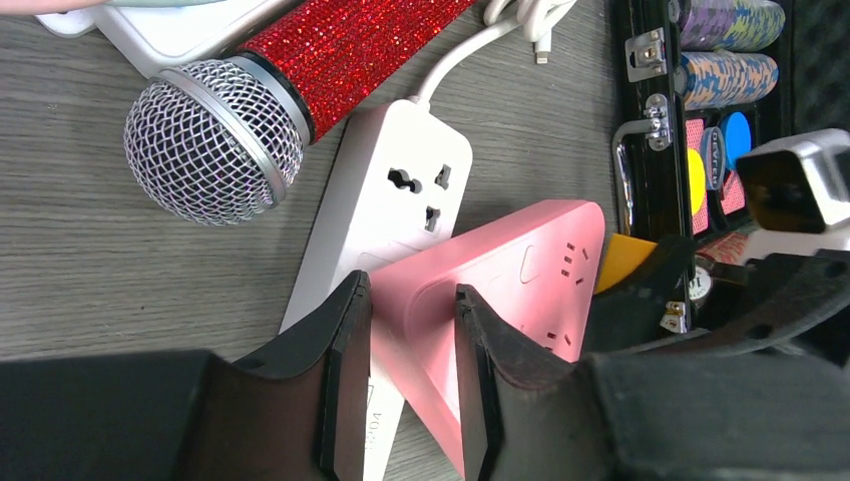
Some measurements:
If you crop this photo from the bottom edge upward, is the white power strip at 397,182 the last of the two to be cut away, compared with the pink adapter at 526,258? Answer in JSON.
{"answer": "yes"}

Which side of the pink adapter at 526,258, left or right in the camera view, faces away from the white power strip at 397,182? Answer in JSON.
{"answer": "right"}

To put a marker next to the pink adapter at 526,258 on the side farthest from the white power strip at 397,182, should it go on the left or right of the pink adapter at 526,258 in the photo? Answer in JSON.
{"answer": "right"}

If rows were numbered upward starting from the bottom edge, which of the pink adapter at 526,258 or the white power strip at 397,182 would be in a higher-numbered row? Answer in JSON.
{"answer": "the white power strip"}

